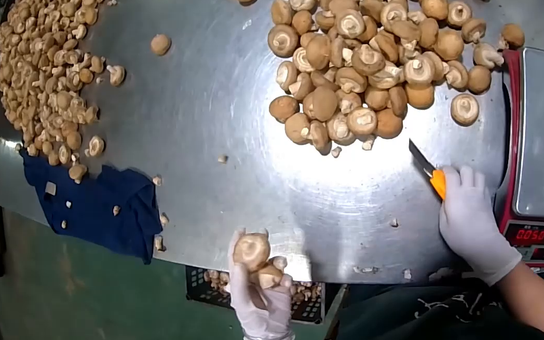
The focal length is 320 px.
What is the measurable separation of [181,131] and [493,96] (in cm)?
53.8

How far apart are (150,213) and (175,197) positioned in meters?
0.066

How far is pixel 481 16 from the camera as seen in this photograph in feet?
1.290

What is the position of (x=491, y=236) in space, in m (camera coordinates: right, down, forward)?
(0.251, 0.086, 0.303)

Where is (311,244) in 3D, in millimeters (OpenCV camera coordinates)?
(61, 118, 493)

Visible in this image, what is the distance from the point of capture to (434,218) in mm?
425

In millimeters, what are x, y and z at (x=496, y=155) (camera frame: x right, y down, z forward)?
(331, -14, 390)

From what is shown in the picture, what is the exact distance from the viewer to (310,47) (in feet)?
1.447

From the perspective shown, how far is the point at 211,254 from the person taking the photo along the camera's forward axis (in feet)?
1.818

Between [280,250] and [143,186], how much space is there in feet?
0.951

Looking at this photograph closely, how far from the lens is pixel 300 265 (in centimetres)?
49.5

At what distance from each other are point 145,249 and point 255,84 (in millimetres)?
392

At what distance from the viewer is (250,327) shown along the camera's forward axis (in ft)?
1.138

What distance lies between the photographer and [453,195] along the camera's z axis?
34.4cm

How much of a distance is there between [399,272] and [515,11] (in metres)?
0.478

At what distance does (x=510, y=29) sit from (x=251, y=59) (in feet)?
1.445

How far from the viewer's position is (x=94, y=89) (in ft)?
2.210

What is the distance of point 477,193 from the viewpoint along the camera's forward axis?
0.341m
